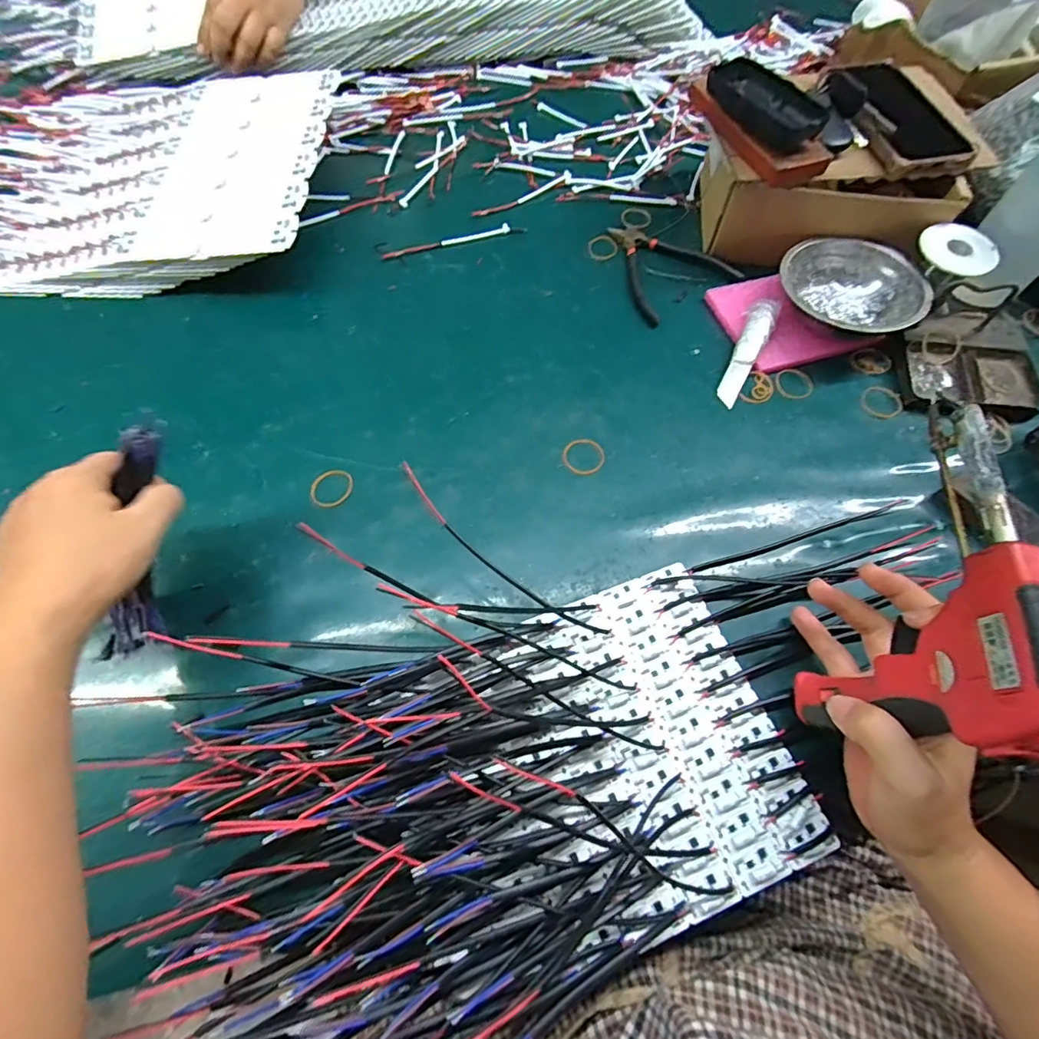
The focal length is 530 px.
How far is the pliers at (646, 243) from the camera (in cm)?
54.9
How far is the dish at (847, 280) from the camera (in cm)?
50.0
